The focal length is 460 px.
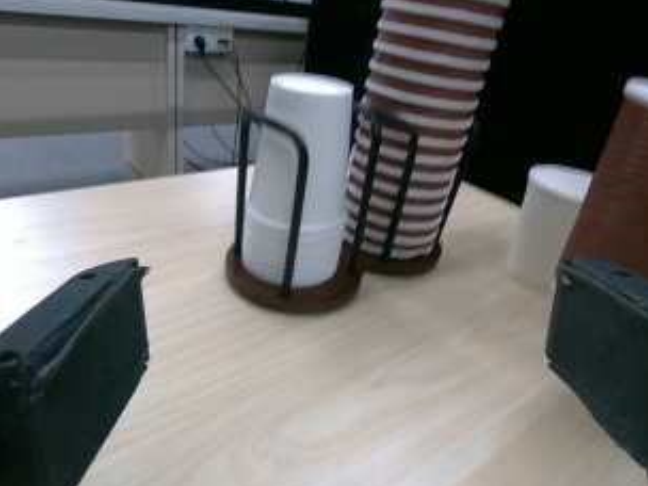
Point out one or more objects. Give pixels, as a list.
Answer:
- wire holder (286, 216)

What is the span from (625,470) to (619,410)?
23.2cm

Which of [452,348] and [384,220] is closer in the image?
[452,348]

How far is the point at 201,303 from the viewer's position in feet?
1.04

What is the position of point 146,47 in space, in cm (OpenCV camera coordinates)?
(-58.5, -64.0, 149.6)

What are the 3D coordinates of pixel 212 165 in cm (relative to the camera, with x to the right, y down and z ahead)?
(-53.1, -36.8, 217.7)

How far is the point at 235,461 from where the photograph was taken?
0.22m

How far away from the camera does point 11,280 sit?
12.17 inches

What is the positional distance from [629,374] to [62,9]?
5.426 ft

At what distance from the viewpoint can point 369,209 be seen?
376mm

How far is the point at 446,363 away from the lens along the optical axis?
304mm

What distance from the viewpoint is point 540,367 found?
317 mm

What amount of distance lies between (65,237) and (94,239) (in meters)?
0.02

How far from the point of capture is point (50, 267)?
328mm

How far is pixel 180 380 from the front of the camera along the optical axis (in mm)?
258

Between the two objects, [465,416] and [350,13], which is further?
[350,13]

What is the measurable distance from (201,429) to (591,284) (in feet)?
0.67

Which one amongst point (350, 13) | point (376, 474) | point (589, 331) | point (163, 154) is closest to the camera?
point (589, 331)
